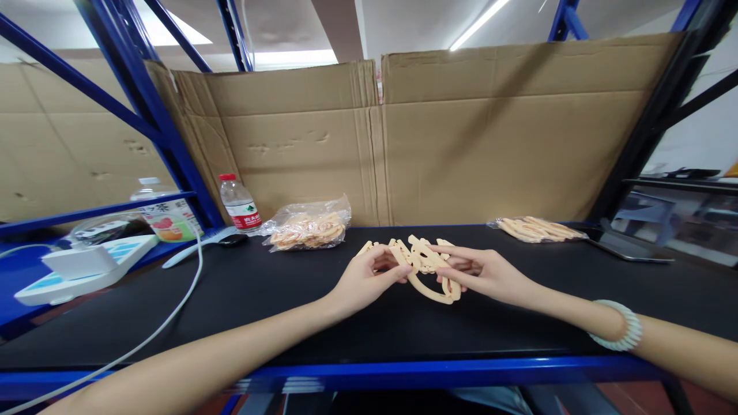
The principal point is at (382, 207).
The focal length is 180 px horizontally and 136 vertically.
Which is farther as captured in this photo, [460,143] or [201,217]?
[201,217]

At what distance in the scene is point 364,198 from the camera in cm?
54.9

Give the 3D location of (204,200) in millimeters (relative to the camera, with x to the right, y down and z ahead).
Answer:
(-495, -26, 511)

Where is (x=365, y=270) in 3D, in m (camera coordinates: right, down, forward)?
(-0.021, 0.107, 0.233)

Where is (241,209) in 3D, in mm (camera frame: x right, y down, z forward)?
(-372, 8, 483)

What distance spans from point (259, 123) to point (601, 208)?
101.4cm

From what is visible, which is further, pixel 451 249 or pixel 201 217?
pixel 201 217

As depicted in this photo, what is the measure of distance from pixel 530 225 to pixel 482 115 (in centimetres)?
39.8

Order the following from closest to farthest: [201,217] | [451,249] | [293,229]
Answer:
[451,249] < [293,229] < [201,217]

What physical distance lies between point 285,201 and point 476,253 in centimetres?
53.9

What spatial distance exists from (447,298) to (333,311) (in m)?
0.156

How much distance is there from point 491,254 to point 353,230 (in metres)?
0.399

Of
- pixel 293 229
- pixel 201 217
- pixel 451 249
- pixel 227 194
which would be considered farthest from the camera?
pixel 201 217

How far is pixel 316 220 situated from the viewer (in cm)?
50.8

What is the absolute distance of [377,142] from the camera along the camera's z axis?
0.476 metres

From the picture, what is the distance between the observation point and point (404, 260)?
25.9cm

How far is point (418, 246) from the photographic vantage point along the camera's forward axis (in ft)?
0.866

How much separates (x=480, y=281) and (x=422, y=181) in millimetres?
354

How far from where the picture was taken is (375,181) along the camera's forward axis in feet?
1.711

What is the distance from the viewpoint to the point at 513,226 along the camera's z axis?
512 millimetres

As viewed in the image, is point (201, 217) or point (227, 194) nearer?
point (227, 194)

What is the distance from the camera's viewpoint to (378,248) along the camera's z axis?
0.855 feet

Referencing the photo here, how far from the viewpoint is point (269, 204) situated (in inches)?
22.41
